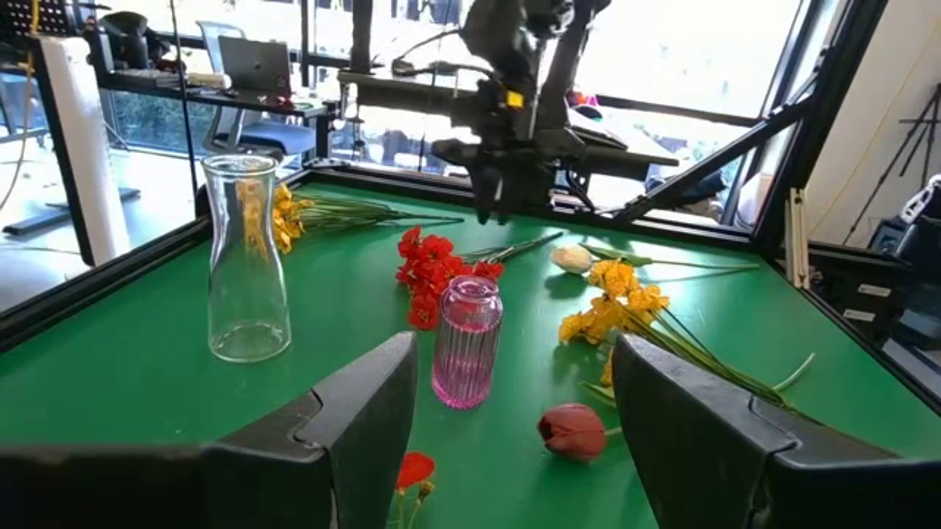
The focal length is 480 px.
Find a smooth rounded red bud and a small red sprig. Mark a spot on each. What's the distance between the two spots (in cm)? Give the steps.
Smooth rounded red bud: at (569, 426), depth ≈ 30.4 cm
Small red sprig: at (433, 266), depth ≈ 43.0 cm
Offset in the image plane ≈ 14.3 cm
Depth offset = 43.0 − 30.4 = 12.6 cm
Total distance = √(offset in the image plane² + depth offset²) = √(14.3² + 12.6²) = 19.1 cm
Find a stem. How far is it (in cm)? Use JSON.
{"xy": [782, 387], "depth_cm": 41.2}
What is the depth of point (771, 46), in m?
3.060
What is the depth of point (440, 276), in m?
0.422
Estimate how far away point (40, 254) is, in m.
2.156
